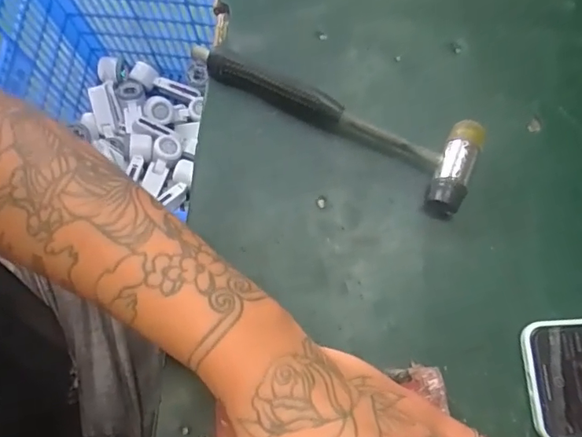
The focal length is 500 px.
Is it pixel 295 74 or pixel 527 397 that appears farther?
pixel 295 74

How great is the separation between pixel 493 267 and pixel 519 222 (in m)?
0.039

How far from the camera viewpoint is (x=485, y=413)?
1.046 feet

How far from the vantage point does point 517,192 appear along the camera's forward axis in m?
0.356

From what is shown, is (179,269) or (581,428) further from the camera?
(581,428)

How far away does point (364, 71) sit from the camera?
378 millimetres

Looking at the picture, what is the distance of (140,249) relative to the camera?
263mm

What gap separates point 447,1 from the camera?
404 millimetres

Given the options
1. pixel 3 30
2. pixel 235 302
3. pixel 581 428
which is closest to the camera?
pixel 235 302

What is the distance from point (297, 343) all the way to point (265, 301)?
0.091ft

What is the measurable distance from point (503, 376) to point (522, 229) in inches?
3.94

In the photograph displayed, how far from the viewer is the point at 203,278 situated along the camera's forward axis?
26.0 cm

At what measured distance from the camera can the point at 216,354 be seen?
241 mm

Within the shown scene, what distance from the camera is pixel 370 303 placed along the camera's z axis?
0.337 m

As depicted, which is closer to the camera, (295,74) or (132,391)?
(295,74)

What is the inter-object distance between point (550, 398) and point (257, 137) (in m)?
0.255

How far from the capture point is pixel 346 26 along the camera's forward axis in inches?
15.15

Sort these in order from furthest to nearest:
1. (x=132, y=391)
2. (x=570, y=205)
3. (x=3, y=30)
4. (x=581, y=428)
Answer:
(x=3, y=30)
(x=132, y=391)
(x=570, y=205)
(x=581, y=428)

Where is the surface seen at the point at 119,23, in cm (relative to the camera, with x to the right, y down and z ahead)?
(-34.9, -39.9, 103.0)

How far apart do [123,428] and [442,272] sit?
1.012 feet

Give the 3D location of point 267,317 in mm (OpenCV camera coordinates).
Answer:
(-12, 51, 260)

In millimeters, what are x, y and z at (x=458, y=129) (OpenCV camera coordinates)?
(114, -61, 344)

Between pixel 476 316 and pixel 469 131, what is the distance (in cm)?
12.4
